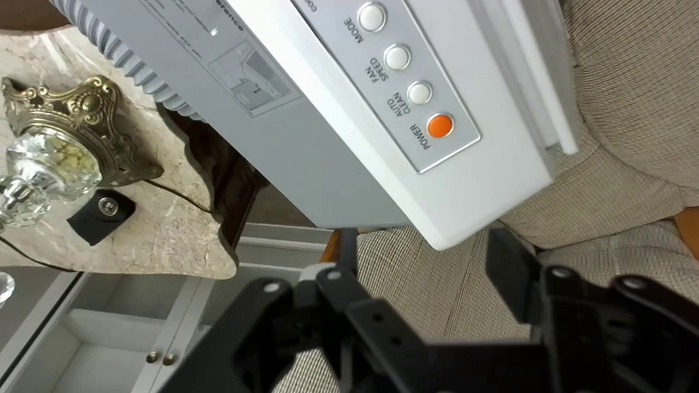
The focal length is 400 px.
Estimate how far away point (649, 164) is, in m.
0.69
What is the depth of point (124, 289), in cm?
151.7
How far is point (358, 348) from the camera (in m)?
0.10
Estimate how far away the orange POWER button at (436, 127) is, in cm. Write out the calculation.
Physical size ≈ 1.6 cm
Endpoints: (427, 132), (452, 120)
Apparent size = √((452 − 427)² + (132 − 120)²) = 28 px
Distance from the camera = focal length × physical size ÷ apparent size = 400 × 1.6 ÷ 28 = 22.9 cm
